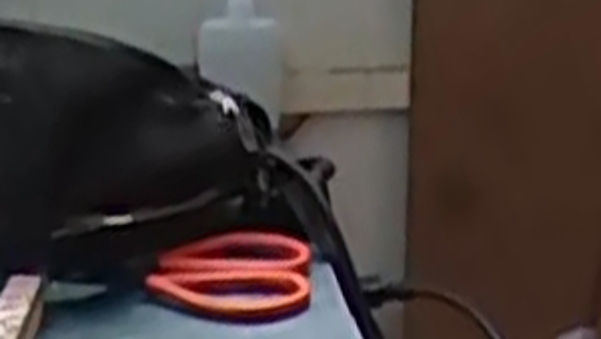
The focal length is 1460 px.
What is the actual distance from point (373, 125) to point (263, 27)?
0.102m

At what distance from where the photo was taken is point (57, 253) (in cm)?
62.7

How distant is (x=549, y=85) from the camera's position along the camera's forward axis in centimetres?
88.1

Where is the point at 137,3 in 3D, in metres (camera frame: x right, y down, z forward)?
(-0.098, -0.100, 0.876)

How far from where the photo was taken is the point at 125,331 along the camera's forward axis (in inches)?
24.24

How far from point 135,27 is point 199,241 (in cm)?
26.6

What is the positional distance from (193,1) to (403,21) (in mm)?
147

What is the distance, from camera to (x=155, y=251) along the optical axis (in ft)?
2.149

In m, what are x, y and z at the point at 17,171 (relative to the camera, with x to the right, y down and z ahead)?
(-0.130, 0.001, 0.661)

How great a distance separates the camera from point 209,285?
64.2 cm

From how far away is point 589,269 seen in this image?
935mm

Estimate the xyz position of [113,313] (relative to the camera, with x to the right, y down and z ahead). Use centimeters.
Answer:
(-8.1, 6.3, 62.8)

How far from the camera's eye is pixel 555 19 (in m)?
0.870

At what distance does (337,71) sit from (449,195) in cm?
11.5

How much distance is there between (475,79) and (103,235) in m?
0.312

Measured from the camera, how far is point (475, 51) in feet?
2.829

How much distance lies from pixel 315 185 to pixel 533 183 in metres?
0.236

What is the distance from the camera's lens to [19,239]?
65.1 cm
